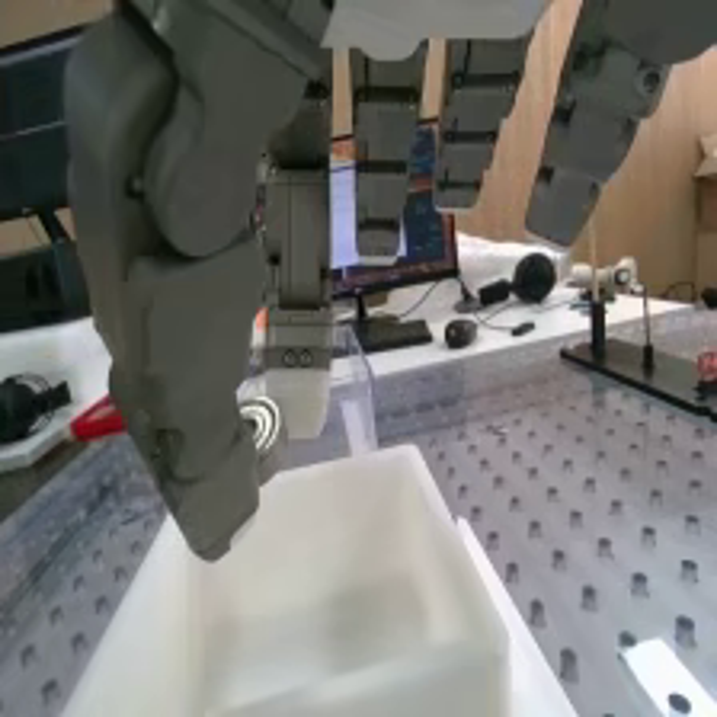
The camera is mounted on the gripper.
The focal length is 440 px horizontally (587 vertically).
A string stretched from the spot at (680, 500) to the spot at (420, 510) would measure 7 inches.
The z-distance from the camera to the spot at (417, 289) is 56 inches.
From where the picture was taken, the spot at (680, 500) is about 9 inches away.
The camera sees the spot at (132, 616) at a depth of 5 inches.
From the lens, the spot at (372, 539) is about 8 inches away.
In terms of distance to the camera, between the spot at (520, 257) and the spot at (420, 510) the larger belongs to the spot at (520, 257).
From where the picture was taken, the spot at (510, 193) is about 107 inches away.
